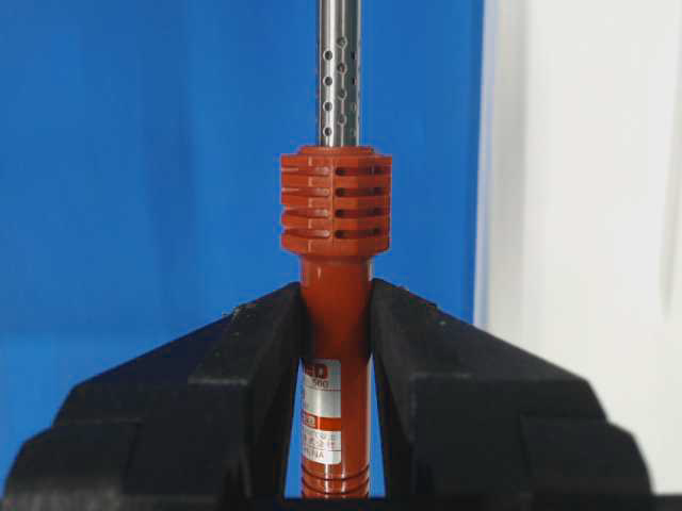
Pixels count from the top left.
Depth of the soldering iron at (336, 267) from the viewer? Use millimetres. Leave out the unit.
151
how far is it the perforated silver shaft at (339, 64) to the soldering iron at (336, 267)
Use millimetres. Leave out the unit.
44
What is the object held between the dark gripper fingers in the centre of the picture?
It appears to be a soldering iron.
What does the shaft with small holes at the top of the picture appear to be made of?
Shiny metal
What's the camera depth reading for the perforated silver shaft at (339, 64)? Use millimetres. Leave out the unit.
151
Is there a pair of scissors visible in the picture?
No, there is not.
